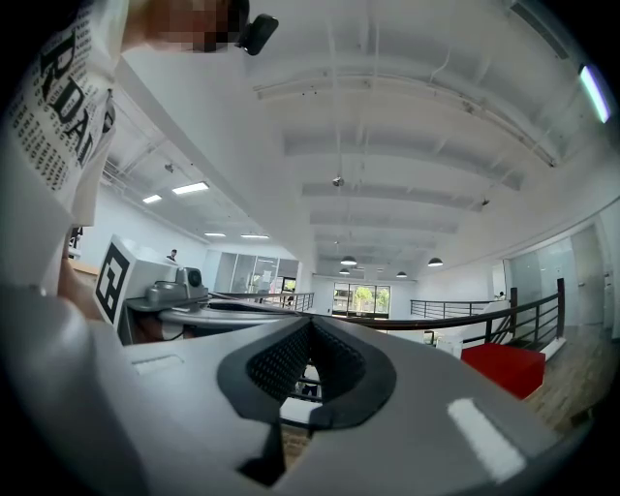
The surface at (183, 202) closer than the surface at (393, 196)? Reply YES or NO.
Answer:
NO.
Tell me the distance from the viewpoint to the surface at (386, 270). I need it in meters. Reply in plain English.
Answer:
I'd say 7.06 meters.
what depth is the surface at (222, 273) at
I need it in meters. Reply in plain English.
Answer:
Its depth is about 6.17 meters.
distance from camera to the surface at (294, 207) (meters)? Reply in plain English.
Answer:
3.58 meters, roughly.
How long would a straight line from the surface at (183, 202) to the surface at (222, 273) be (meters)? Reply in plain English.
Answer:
Somewhere around 3.56 meters.
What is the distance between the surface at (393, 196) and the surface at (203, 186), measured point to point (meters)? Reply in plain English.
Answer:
4.31 meters or so.
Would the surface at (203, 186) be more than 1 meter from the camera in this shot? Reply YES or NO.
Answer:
YES.
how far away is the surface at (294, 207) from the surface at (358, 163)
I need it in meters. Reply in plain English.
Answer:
Somewhere around 1.83 meters.
